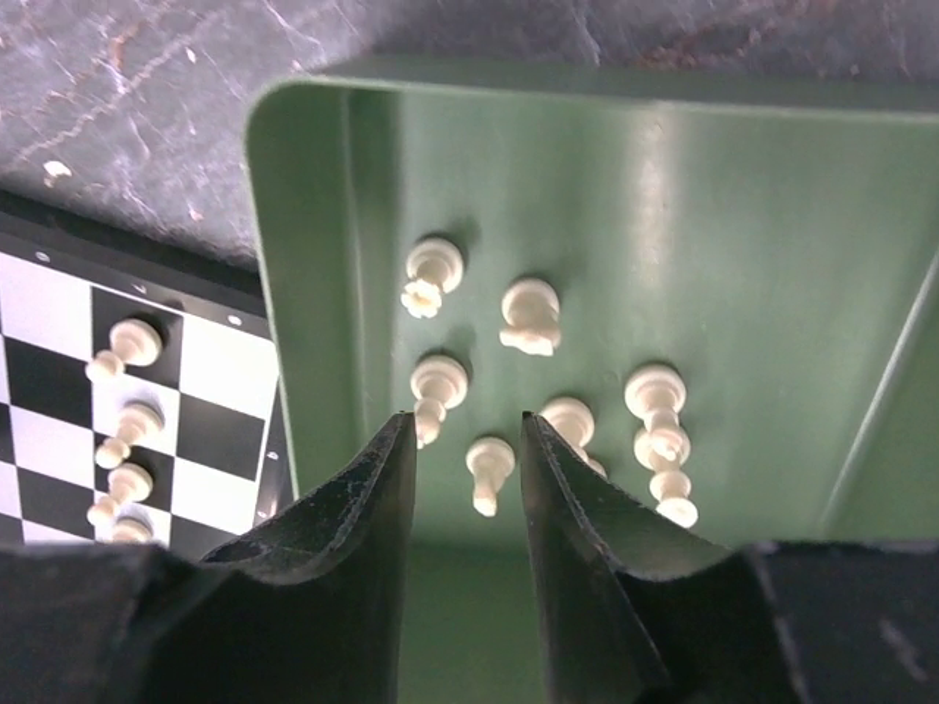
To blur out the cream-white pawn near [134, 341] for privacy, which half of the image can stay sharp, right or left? right
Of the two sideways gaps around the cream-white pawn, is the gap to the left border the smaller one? yes
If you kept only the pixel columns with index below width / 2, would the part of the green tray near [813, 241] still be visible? no
